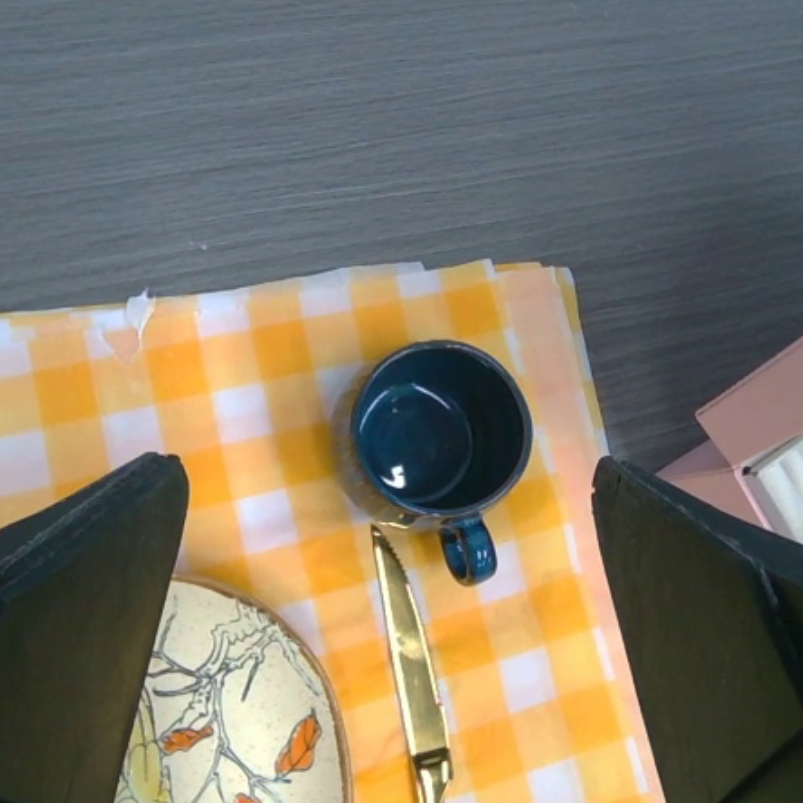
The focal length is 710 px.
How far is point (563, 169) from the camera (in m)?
0.404
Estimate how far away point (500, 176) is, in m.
0.395
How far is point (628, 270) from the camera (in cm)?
39.8
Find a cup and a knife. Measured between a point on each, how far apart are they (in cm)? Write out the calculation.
Cup: pixel (431, 425), depth ≈ 34.8 cm
Knife: pixel (424, 718), depth ≈ 32.1 cm
Gap across the image ≈ 13.2 cm
Depth gap = 34.8 - 32.1 = 2.7 cm
Distance = √(gap across the image² + depth gap²) = √(13.2² + 2.7²) = 13.5 cm
